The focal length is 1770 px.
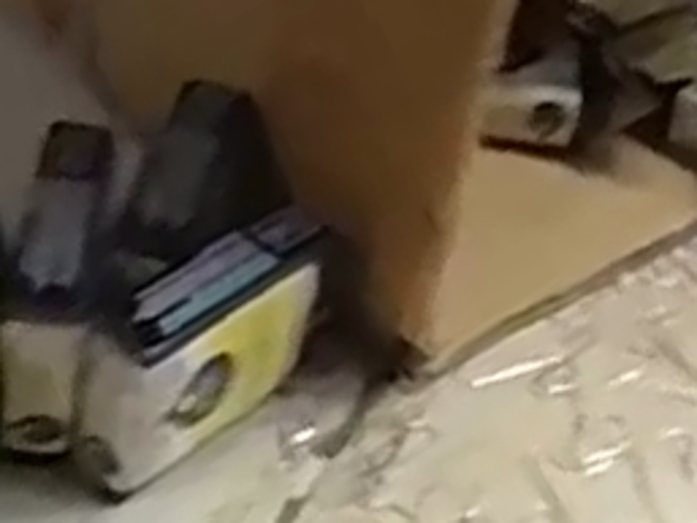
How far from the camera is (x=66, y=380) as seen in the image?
1.419 feet

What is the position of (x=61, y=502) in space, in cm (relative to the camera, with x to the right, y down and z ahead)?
(-7.2, 6.1, 44.3)

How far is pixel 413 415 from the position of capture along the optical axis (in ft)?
1.606

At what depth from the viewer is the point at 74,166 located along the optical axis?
0.460 meters

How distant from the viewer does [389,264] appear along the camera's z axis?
0.473 metres

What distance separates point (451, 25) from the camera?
1.380ft

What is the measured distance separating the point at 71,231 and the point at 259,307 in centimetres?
5.1

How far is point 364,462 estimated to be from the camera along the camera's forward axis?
0.473 meters

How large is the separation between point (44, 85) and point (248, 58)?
0.110 m

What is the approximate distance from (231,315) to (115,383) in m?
0.037

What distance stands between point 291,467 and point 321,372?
34mm

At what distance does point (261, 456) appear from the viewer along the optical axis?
0.469 meters

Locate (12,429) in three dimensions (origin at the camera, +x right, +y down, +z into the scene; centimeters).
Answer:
(-8.5, 4.3, 44.6)

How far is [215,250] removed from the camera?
0.443 meters

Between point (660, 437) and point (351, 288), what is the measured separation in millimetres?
94

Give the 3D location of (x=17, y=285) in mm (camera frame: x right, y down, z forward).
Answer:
(-80, 6, 423)

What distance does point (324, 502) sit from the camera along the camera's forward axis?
45.9cm
